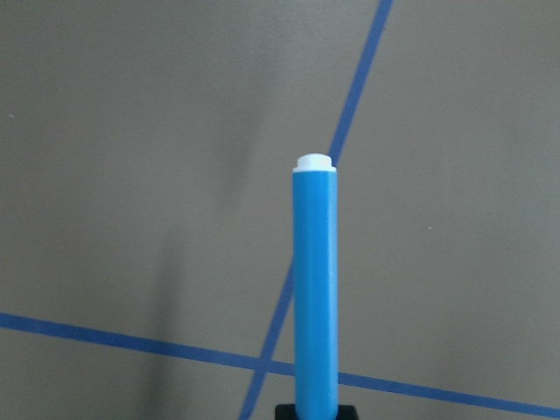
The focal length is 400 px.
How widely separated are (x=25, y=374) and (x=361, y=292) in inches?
9.78

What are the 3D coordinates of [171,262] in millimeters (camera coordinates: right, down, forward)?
(-77, 38, 286)

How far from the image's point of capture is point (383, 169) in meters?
0.316

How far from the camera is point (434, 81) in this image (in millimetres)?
317

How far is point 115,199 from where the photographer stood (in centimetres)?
27.2

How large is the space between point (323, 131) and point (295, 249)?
0.184 m

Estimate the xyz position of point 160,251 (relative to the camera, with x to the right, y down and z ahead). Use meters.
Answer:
(-0.084, 0.030, 0.283)

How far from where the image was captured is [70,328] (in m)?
0.275

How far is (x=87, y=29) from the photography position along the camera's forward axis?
25.4cm

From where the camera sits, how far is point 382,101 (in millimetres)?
309

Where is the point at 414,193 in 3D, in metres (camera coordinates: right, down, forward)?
(0.108, -0.012, 0.326)

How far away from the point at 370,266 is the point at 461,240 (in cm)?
8.5

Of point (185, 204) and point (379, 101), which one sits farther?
point (379, 101)

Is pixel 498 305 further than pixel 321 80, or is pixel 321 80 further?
pixel 498 305

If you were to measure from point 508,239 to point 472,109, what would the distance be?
119 mm

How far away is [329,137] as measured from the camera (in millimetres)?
302

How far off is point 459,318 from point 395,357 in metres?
0.067

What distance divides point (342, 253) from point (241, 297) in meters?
0.085

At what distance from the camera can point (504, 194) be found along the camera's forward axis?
1.137ft

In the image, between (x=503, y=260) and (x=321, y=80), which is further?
(x=503, y=260)

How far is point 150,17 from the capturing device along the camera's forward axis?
262 millimetres
